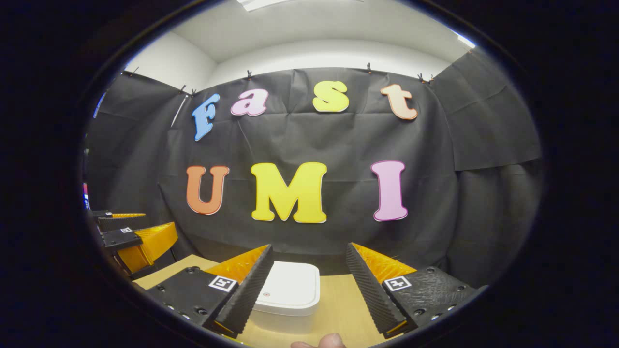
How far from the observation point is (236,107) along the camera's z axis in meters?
0.726

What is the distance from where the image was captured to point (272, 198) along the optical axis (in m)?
0.664

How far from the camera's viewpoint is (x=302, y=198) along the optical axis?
2.141 ft

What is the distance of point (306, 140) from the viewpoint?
0.676 m

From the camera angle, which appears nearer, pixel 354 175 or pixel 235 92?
pixel 354 175

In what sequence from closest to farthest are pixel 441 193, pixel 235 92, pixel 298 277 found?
pixel 298 277, pixel 441 193, pixel 235 92

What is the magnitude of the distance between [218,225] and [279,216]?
0.330 meters

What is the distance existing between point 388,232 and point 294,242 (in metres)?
0.415

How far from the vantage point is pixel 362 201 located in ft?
2.048

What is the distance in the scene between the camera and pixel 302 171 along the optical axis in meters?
0.658

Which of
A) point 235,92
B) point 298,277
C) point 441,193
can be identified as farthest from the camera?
point 235,92

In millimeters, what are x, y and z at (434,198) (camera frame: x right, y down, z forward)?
(613, 48, 583)

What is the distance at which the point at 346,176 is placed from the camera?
2.099 ft

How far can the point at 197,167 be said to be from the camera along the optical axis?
712mm

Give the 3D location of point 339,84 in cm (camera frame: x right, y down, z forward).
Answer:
(17.1, -64.5, 66.8)

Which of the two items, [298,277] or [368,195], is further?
[368,195]

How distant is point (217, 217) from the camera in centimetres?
68.3

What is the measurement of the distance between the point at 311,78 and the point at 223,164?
722 mm

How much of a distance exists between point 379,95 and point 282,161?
2.109 ft

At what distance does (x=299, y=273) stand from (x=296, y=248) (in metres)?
0.306

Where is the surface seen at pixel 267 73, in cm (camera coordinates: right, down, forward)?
(-25.9, -84.5, 73.2)

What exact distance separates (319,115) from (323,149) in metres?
0.204
